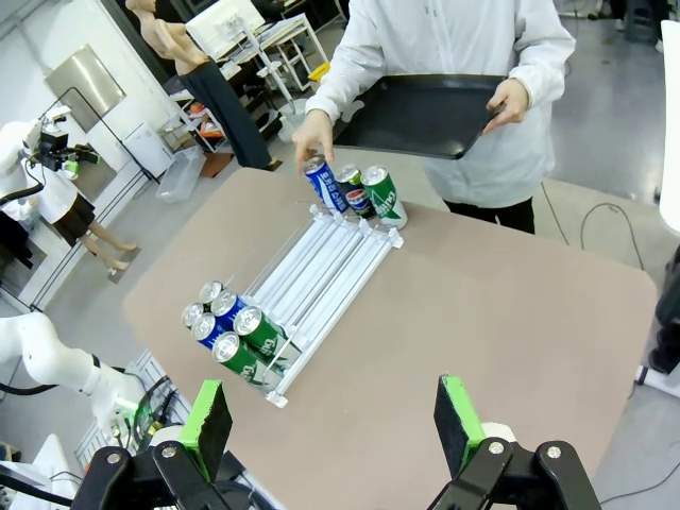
**For my depth test, please say which of the spot at (545,273) and the spot at (666,302) is the farther object.**
the spot at (666,302)

**Can you tell if the spot at (565,488) is more than 140 mm away from the camera? Answer yes or no.**
no

**Tell me if the spot at (606,219) is farther away than the spot at (142,115). Answer yes or no.**
no

